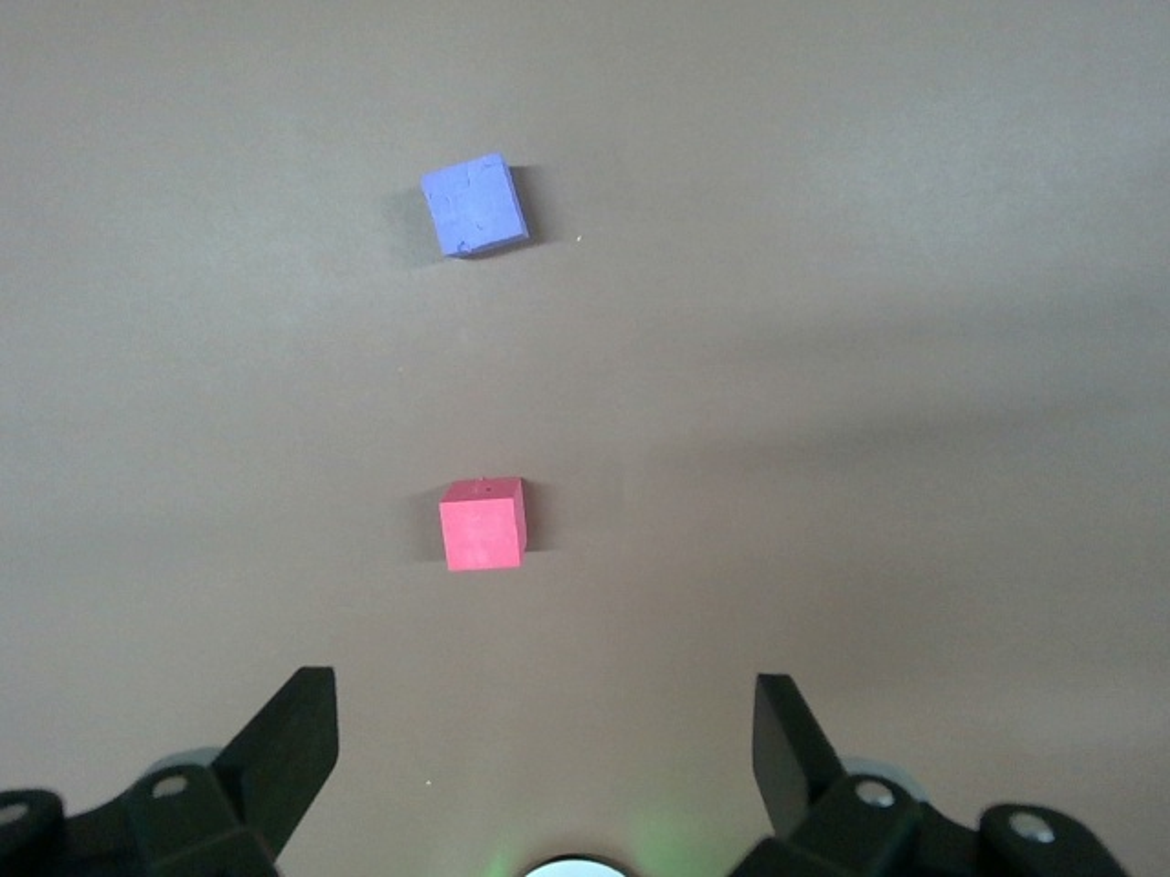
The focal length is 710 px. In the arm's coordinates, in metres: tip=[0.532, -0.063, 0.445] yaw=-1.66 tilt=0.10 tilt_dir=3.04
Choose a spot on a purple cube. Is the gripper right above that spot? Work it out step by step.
Purple cube: pixel (478, 205)
Going straight down, the gripper lands at: (579, 420)
Error right in the image: about -0.068 m
Error up in the image: about 0.169 m
Image right, in the arm's axes = (cos(yaw), sin(yaw)) = (cos(-1.66), sin(-1.66)) = (-0.089, -0.996)
Image up, in the arm's axes = (-sin(yaw), cos(yaw)) = (0.996, -0.089)
Move = error right * image right + error up * image up = -0.068 * (-0.089, -0.996) + 0.169 * (0.996, -0.089) = (0.174, 0.053) m
New position = tip + move = (0.532, -0.063) + (0.174, 0.053) = (0.706, -0.010) m
Length of the move = sqrt(0.174^2 + 0.053^2) = 0.182 m
Lined up (within 0.02 m)? 0.182 >= 0.02, so no
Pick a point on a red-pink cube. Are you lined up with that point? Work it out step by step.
Red-pink cube: pixel (485, 527)
Going straight down, the gripper lands at: (579, 420)
Error right in the image: about -0.076 m
Error up in the image: about -0.076 m
Image right, in the arm's axes = (cos(yaw), sin(yaw)) = (cos(-1.66), sin(-1.66)) = (-0.089, -0.996)
Image up, in the arm's axes = (-sin(yaw), cos(yaw)) = (0.996, -0.089)
Move = error right * image right + error up * image up = -0.076 * (-0.089, -0.996) + (-0.076) * (0.996, -0.089) = (-0.069, 0.082) m
New position = tip + move = (0.532, -0.063) + (-0.069, 0.082) = (0.463, 0.019) m
Length of the move = sqrt((-0.069)^2 + 0.082^2) = 0.107 m
Lined up (within 0.02 m)? 0.107 >= 0.02, so no
